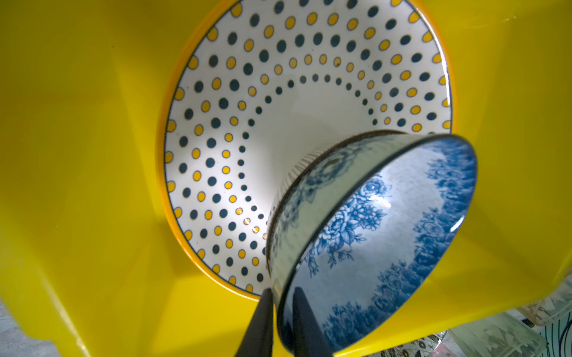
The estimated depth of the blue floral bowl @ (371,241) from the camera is 5.7 in.
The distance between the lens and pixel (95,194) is 4.2 in.
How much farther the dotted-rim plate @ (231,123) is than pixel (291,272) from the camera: 2.3 in.
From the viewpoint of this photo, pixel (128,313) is 4.9 in away.
